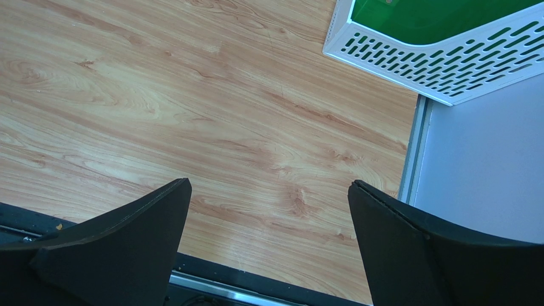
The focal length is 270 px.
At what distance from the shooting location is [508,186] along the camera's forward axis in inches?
13.60

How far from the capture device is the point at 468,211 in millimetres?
385

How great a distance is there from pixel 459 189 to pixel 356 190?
14.66 inches

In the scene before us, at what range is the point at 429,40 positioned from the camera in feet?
1.220

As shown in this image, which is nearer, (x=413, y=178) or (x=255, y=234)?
(x=255, y=234)

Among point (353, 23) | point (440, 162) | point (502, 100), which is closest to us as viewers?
point (353, 23)

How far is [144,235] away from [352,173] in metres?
0.381

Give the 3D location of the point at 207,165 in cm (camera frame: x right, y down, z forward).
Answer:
(-8.7, 1.9, 39.1)

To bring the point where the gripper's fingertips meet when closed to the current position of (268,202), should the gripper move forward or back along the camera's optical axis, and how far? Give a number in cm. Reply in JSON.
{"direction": "forward", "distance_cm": 25.1}

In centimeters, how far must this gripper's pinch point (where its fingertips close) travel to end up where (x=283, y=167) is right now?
26.4

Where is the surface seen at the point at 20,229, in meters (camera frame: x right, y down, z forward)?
(-0.314, 0.098, 0.343)

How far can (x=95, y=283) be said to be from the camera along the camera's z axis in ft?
0.230

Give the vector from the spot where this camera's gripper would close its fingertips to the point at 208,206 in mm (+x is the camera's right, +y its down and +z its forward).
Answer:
(-83, 59, 234)

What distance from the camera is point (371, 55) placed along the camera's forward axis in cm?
42.3

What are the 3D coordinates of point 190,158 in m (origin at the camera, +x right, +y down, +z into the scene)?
(-0.111, 0.010, 0.388)

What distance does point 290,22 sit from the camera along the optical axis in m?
0.452

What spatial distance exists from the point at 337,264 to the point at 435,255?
1.216ft

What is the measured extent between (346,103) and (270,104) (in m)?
0.129

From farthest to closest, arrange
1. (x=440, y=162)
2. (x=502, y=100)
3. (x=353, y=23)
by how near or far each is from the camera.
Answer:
(x=440, y=162) > (x=502, y=100) > (x=353, y=23)

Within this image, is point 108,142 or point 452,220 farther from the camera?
point 452,220

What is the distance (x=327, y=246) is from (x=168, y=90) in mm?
329

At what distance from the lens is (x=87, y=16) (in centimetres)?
38.8

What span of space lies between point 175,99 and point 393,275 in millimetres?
370

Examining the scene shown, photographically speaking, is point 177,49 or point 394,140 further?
point 394,140

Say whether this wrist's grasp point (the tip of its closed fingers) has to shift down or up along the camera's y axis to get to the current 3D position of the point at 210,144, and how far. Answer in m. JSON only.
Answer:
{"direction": "up", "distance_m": 0.028}

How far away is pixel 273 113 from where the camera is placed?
422 mm

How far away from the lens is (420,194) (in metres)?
0.470
